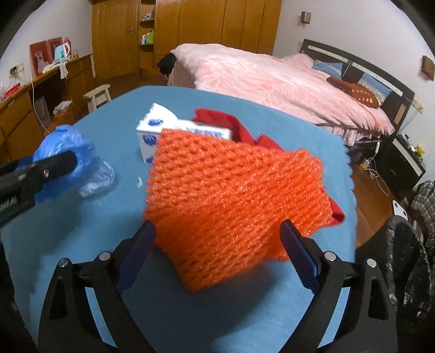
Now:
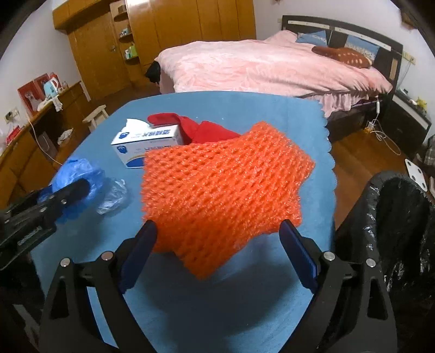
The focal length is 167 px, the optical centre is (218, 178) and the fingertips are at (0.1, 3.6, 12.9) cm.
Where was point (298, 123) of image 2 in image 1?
[326, 155]
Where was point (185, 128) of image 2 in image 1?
[242, 137]
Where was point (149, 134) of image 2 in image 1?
[194, 131]
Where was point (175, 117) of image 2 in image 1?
[231, 120]
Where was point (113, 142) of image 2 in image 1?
[139, 128]
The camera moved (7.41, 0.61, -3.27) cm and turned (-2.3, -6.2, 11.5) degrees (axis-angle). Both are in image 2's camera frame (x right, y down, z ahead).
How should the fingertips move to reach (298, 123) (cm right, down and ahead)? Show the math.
In image 1: (326, 155)
Lens distortion: too large to triangulate
Depth ≈ 27.0 cm
Right of the camera ≈ 14.7 cm
Down from the camera ≈ -10.1 cm
Offset = (right, down, depth) − fingertips = (14.7, -10.1, 27.0) − (0.1, 3.6, 12.9) = (14.6, -13.7, 14.1) cm
Would closing now pinch that exact spot? no
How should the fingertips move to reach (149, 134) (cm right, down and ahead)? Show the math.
In image 1: (194, 131)
Lens distortion: too large to triangulate
Depth ≈ 20.0 cm
Right of the camera ≈ -9.1 cm
Down from the camera ≈ -5.7 cm
Offset = (right, down, depth) − fingertips = (-9.1, -5.7, 20.0) − (0.1, 3.6, 12.9) = (-9.2, -9.3, 7.1) cm
Would closing now pinch that exact spot? no
